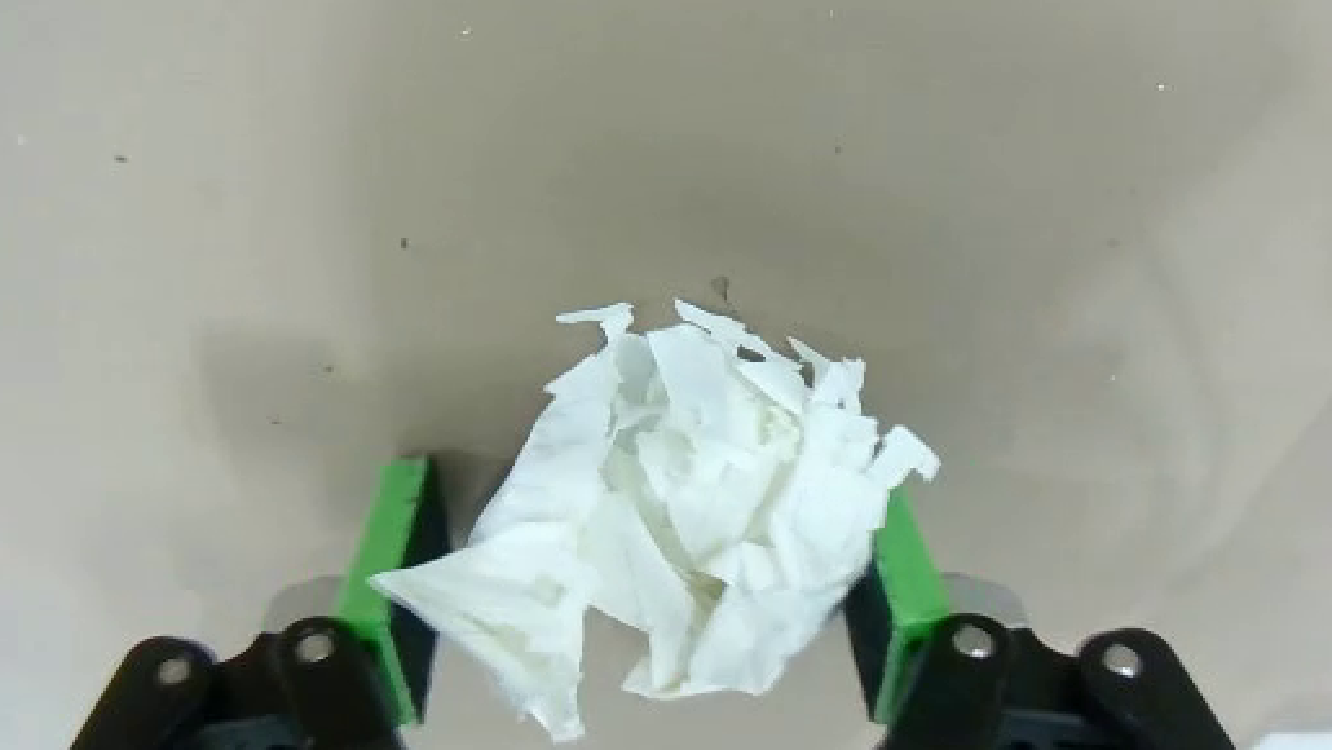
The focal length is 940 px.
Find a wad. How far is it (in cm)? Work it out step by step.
Pixel: (673, 521)
Edge pixels: (519, 708), (782, 355)
Size in the image = sqrt((782 - 519)^2 + (708 - 355)^2) = 440 px
True size: about 6.0 cm
Distance from the camera = focal length * true size / size in the image = 940 * 6.0 / 440 = 12.8 cm
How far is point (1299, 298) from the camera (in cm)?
13.0
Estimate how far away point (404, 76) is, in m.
0.11
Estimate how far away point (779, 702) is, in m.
0.18
